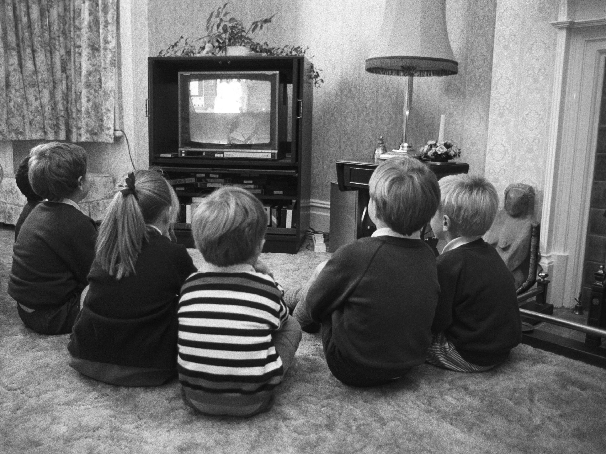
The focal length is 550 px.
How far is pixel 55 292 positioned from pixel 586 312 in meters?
2.28

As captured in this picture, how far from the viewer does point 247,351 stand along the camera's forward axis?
4.55 feet

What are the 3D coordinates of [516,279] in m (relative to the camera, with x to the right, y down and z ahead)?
(1.00, 0.24, 2.59)

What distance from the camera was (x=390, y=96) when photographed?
370cm

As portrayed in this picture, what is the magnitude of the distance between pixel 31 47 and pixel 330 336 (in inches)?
142

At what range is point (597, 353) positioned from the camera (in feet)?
6.18

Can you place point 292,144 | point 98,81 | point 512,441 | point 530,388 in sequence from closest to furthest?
point 512,441 → point 530,388 → point 292,144 → point 98,81

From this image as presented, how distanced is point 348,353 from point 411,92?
2022mm

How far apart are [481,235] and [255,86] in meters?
2.16

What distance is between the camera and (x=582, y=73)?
2.43 metres

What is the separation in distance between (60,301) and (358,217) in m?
1.87

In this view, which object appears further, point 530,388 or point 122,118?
point 122,118

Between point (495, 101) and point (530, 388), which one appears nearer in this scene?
point (530, 388)

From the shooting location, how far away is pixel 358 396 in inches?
63.0

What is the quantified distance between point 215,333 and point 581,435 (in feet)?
3.18

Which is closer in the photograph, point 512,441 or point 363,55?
point 512,441

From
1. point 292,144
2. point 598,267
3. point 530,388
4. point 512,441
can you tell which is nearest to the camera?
point 512,441

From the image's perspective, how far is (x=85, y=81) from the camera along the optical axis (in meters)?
4.26

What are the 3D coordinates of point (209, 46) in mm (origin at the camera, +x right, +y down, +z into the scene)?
(-605, -1162, 3571)

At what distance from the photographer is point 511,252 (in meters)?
2.56

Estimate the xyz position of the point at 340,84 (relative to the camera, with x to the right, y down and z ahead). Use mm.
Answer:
(263, -1011, 3922)

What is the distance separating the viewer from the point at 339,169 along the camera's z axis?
3.28 metres

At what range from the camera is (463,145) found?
3.32m
